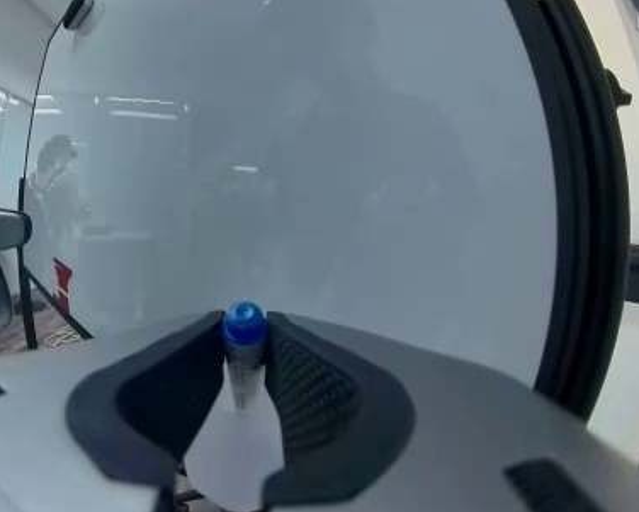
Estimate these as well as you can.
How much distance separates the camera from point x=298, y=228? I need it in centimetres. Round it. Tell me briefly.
Point x=298, y=228 appears at a camera distance of 17 centimetres.

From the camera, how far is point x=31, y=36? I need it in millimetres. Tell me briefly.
In this image, the depth of point x=31, y=36 is roughly 997 millimetres.

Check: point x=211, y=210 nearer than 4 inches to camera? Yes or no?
no

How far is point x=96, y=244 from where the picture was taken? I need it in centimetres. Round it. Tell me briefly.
Measured from the camera, point x=96, y=244 is 28 centimetres away.

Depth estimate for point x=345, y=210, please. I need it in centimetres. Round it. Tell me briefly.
Point x=345, y=210 appears at a camera distance of 15 centimetres.

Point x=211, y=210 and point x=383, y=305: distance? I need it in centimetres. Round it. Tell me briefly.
The 3D distance between point x=211, y=210 and point x=383, y=305 comes to 14 centimetres.

